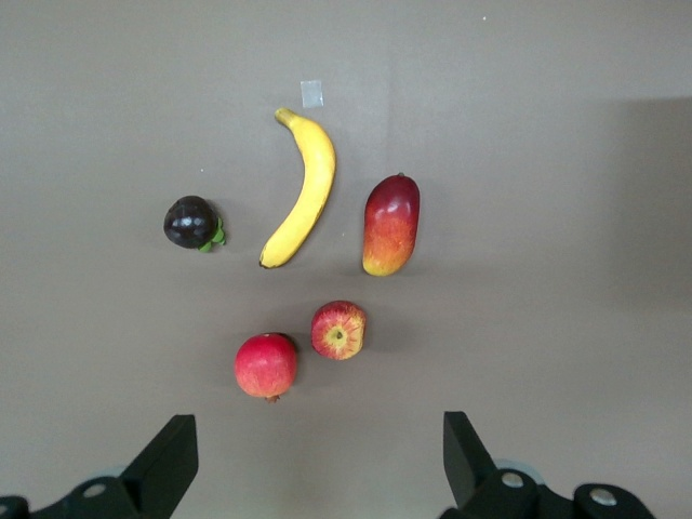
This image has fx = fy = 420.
Exercise: find the lateral displacement from the fingertips to the banana. Measure in cm. -> left by 2.8 cm
Exercise: find the lateral displacement from the fingertips to the uniformly red fruit at [265, 359]. Measure in cm. -> left by 9.1 cm
Determine the vertical component, in the gripper camera image, of the banana's offset from the gripper's pointing line. Measure in cm. -> up by 16.9 cm
Find: distance between gripper tips and the small round apple at [340, 319]. Measure in cm. -> 33.4 cm
